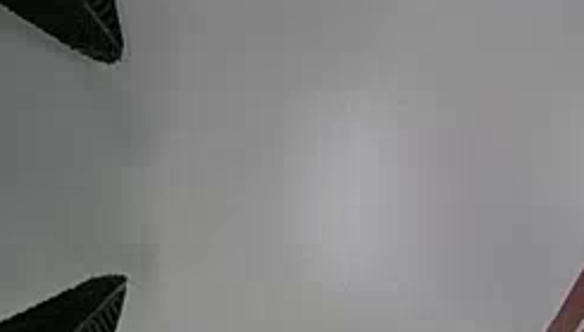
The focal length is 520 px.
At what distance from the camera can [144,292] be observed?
25.1 cm

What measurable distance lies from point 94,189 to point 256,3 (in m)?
0.097

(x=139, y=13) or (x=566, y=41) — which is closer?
(x=139, y=13)

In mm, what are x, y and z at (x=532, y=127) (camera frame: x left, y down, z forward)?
(-148, -23, 305)

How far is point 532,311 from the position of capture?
0.449 metres

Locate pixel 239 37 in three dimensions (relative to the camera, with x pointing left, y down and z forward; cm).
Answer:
(2.0, -5.0, 20.0)

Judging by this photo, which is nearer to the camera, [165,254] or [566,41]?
[165,254]

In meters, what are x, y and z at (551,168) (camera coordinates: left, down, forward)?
(-0.177, 0.002, 0.338)

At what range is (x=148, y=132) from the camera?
208mm

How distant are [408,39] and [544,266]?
27.4cm

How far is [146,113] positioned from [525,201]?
0.263 metres

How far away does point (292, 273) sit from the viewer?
28.7 cm

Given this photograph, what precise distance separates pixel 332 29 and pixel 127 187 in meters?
0.107

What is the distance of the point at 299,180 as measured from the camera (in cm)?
25.2

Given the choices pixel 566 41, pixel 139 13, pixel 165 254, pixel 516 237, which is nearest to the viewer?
pixel 139 13

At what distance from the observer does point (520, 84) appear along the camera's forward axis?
28.0 centimetres

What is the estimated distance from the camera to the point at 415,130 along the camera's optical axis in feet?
0.872

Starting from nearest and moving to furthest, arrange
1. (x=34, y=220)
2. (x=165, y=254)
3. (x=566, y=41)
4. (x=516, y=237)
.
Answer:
(x=34, y=220) < (x=165, y=254) < (x=566, y=41) < (x=516, y=237)

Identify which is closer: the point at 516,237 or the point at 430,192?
the point at 430,192

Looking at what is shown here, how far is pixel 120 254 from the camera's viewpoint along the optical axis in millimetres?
234

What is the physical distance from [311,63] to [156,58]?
0.209 feet

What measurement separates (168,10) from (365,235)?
16.9 cm

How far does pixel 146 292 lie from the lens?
251mm
